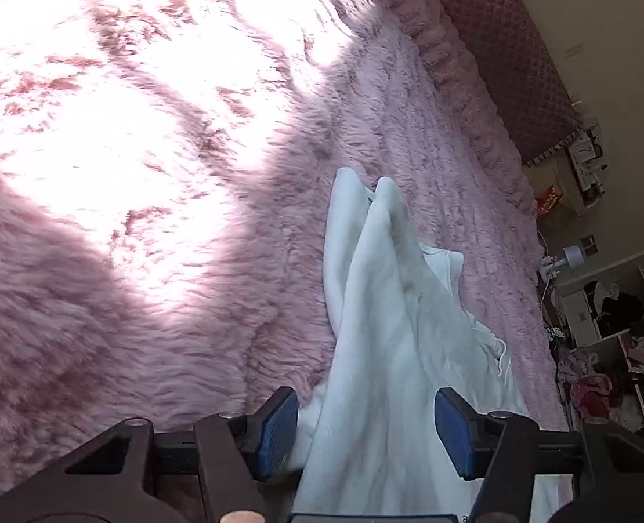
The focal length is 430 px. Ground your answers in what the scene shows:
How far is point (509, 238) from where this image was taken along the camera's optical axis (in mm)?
1262

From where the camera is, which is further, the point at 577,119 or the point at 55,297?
the point at 577,119

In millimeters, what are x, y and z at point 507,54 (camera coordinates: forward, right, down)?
(1713, 822, -980)

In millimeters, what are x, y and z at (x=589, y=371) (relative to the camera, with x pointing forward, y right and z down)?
(2347, 1714, 692)

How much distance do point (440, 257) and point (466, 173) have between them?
0.696 m

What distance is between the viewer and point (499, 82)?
178.2 centimetres

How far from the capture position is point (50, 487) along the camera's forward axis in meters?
0.059

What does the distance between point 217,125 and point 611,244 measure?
10.214ft

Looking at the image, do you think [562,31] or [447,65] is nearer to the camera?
[447,65]

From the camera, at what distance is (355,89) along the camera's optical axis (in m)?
0.471

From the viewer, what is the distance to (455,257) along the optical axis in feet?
1.436

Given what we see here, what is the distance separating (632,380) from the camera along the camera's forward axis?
2.065m

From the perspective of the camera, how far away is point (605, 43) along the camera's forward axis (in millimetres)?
1761

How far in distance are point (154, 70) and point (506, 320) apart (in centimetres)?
65.5

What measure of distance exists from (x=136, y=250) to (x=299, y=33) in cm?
32.8

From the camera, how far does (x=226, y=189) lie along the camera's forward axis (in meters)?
0.205

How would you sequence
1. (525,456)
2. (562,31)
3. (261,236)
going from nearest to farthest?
(525,456) → (261,236) → (562,31)

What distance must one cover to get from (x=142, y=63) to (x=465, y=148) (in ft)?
4.166

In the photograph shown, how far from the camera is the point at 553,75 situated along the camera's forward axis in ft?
5.870

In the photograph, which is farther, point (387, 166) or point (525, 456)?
point (387, 166)

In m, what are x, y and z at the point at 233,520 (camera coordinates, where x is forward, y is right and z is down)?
(0.060, -0.015, 0.041)

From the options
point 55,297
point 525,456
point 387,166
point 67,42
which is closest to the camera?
point 525,456

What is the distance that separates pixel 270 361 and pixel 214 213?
0.070m
